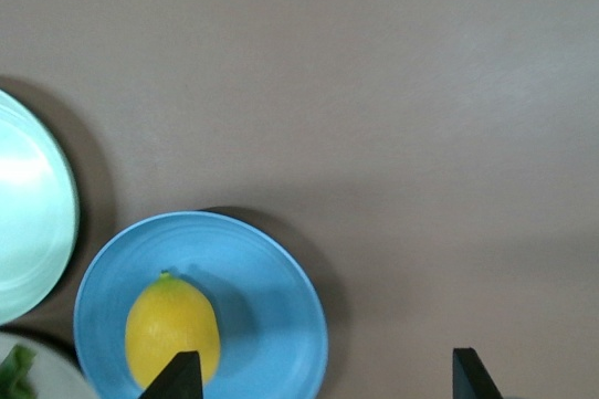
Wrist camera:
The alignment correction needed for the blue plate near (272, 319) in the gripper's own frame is 53 millimetres to the left and 53 millimetres down.
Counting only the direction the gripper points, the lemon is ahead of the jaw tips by 126 millimetres.
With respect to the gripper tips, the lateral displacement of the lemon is 116 millimetres to the left.
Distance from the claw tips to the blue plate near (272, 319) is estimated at 181 millimetres.
